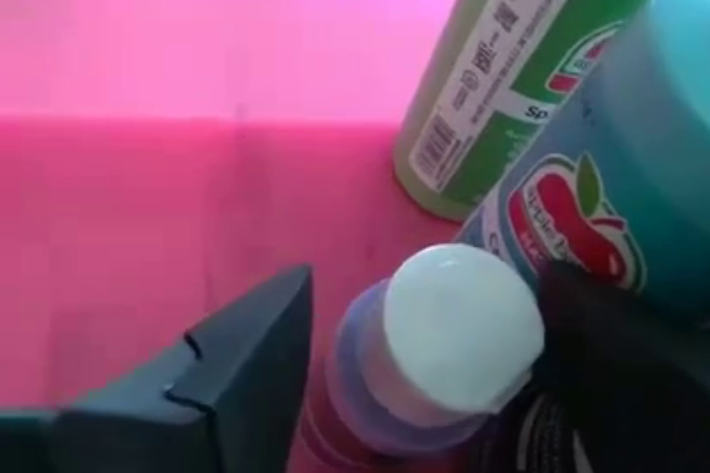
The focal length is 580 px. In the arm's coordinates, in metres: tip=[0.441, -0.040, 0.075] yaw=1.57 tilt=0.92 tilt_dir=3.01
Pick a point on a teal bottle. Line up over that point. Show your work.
Teal bottle: at (707, 145)
Spot straight below the gripper: (441, 291)
Error right in the image ≈ 0.026 m
Error up in the image ≈ 0.005 m
Image right, in the arm's axes = (cos(yaw), sin(yaw)) = (cos(1.57), sin(1.57)) = (0.001, 1.000)
Image up, in the arm's axes = (-sin(yaw), cos(yaw)) = (-1.000, 0.001)
Move = error right × image right + error up × image up = 0.026 × (0.001, 1.000) + 0.005 × (-1.000, 0.001) = (-0.005, 0.026) m
Target = tip + move = (0.441, -0.040) + (-0.005, 0.026) = (0.436, -0.014) m
Distance to move = √((-0.005)² + 0.026²) = 0.026 m
Lined up before moving (within 0.02 m)? 0.026 ≥ 0.02, so no
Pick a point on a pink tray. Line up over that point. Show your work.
Pink tray: at (34, 182)
Spot straight below the gripper: (441, 291)
Error right in the image ≈ -0.114 m
Error up in the image ≈ 0.059 m
Image right, in the arm's axes = (cos(yaw), sin(yaw)) = (cos(1.57), sin(1.57)) = (0.001, 1.000)
Image up, in the arm's axes = (-sin(yaw), cos(yaw)) = (-1.000, 0.001)
Move = error right × image right + error up × image up = -0.114 × (0.001, 1.000) + 0.059 × (-1.000, 0.001) = (-0.059, -0.114) m
Target = tip + move = (0.441, -0.040) + (-0.059, -0.114) = (0.382, -0.154) m
Distance to move = √((-0.059)² + (-0.114)²) = 0.128 m
Lined up before moving (within 0.02 m)? 0.128 ≥ 0.02, so no
